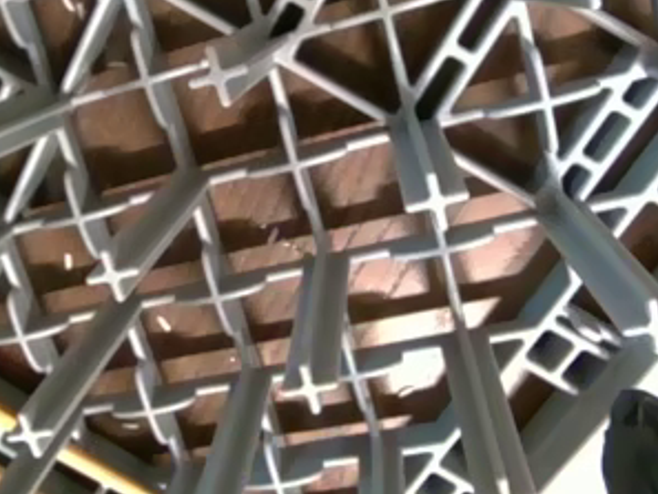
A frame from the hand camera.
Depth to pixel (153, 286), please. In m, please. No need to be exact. 0.26 meters
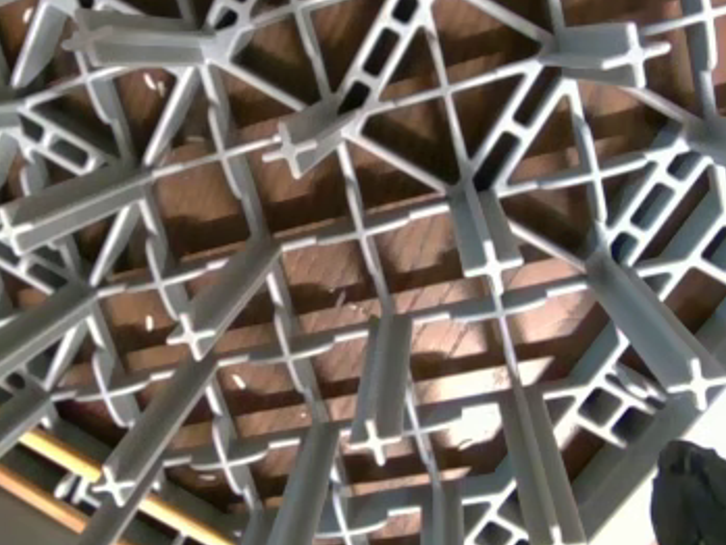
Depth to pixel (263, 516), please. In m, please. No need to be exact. 0.28 meters
